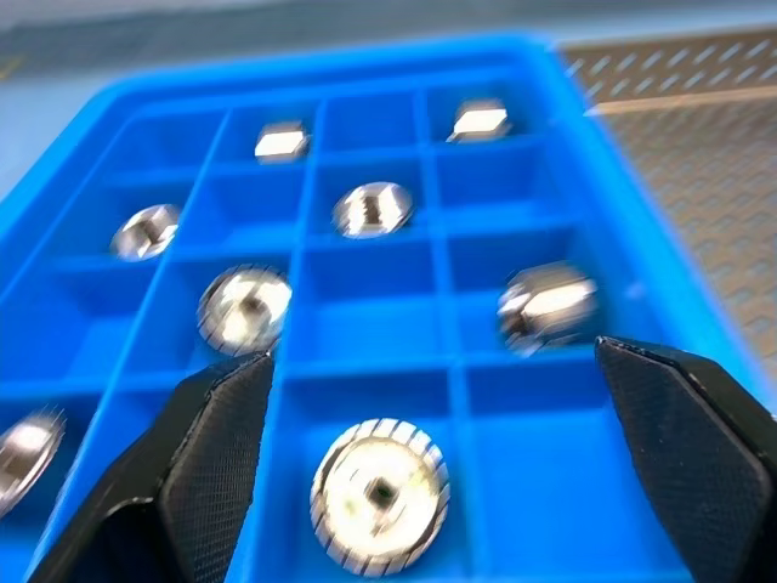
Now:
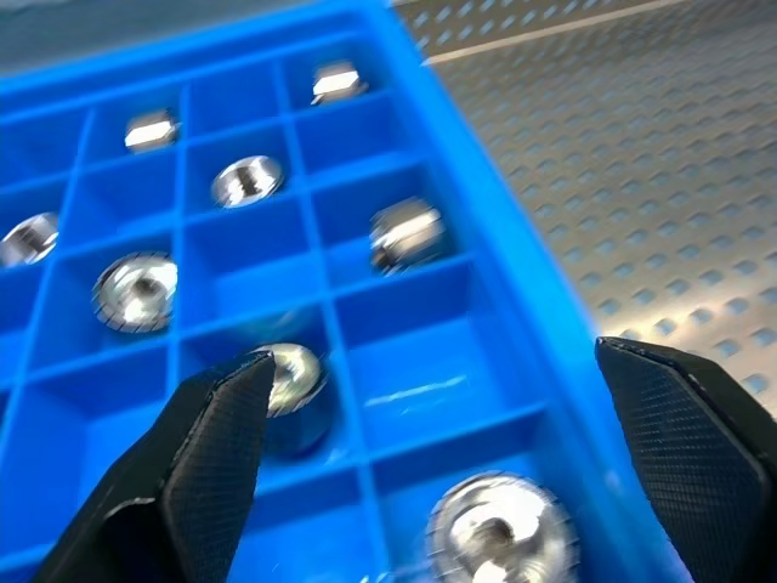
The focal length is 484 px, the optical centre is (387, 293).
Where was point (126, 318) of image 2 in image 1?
[227, 337]
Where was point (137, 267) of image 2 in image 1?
[249, 281]
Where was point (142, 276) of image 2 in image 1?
[251, 294]
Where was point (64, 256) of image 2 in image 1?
[178, 257]
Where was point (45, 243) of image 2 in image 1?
[161, 236]
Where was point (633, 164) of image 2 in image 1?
out of view
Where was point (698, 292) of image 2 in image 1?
out of view
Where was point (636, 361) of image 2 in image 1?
on the gripper
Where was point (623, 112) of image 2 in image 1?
out of view
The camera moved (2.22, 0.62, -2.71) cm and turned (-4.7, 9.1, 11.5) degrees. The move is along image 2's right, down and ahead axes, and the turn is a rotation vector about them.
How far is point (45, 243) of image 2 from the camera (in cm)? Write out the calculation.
Match in image 1: (161, 236)
Lens distortion: small
Without the rotation = (161, 236) rotated by (4.7, -9.1, -11.5) degrees = (44, 248)
Parallax in y = 248 - 243 = 5 px, too small to triangulate
Depth ≈ 21.8 cm
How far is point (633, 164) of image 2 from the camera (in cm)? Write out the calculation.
Match in image 1: out of view, so can't triangulate
Depth ≈ 26.7 cm
